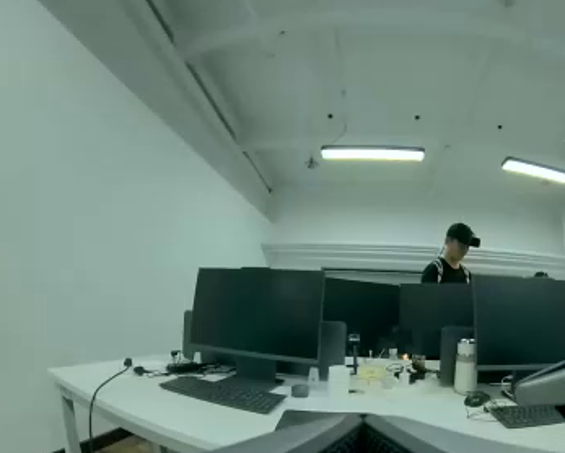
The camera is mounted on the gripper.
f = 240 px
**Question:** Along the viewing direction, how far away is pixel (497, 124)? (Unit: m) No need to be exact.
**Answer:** 2.35 m

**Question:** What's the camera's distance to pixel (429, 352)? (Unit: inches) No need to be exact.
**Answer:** 35 in

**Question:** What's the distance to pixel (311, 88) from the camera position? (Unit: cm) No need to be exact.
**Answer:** 294 cm

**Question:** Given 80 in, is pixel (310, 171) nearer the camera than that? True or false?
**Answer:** false

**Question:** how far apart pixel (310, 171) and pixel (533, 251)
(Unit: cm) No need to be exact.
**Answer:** 390 cm

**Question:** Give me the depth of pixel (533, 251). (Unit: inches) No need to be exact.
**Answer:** 98 in

